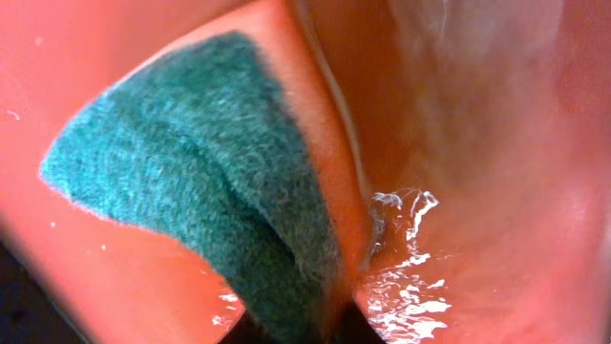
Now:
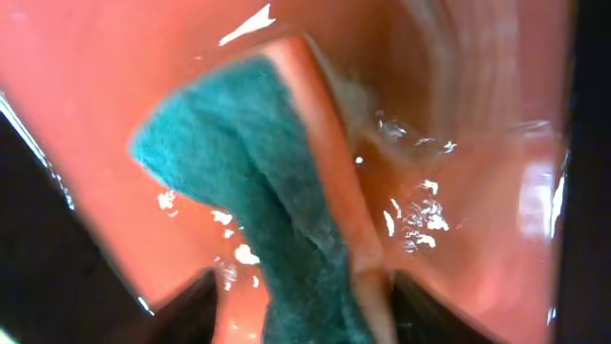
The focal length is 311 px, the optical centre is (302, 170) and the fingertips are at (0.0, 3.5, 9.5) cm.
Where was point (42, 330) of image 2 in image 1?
out of view
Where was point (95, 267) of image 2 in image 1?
[27, 312]
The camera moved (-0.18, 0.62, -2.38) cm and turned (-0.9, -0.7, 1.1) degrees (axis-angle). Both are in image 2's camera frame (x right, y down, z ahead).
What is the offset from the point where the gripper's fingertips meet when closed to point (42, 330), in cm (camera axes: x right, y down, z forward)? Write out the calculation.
Match in image 1: out of view, so can't triangulate
Depth ~ 10.6 cm
Right of the camera = (x - centre x) * depth / focal length = (42 - 302) * 10.6 / 311 = -8.9 cm
Down from the camera = (y - centre y) * depth / focal length = (330 - 170) * 10.6 / 311 = 5.5 cm
Offset = (right, down, depth) - fingertips = (-8.9, 5.5, 10.6) - (0.0, 3.5, 9.5) = (-8.9, 2.0, 1.1) cm
Between the fingers? no
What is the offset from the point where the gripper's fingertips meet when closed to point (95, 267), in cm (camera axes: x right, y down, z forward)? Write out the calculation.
Match in image 1: (27, 312)
Lens distortion: small
Corrected for the turn = (27, 312) rotated by (0.9, 0.7, -1.1) degrees = (38, 310)
Shift in x = 38 - 95 = -57 px
Pixels from centre = 38 - 302 = -264 px
Depth = (focal length * move right - pixels from centre * move ahead) / shift = (311 * (-0.18) - (-264) * (-2.38)) / (-57) = (-55.98 - 628.32) / (-57) = -684.3 / (-57) = 12.0 cm
Right of the camera = (x - centre x) * depth / focal length = (95 - 302) * 12.0 / 311 = -8.0 cm
Down from the camera = (y - centre y) * depth / focal length = (267 - 170) * 12.0 / 311 = 3.7 cm
Offset = (right, down, depth) - fingertips = (-8.0, 3.7, 12.0) - (0.0, 3.5, 9.5) = (-8.0, 0.2, 2.5) cm
Between the fingers? no
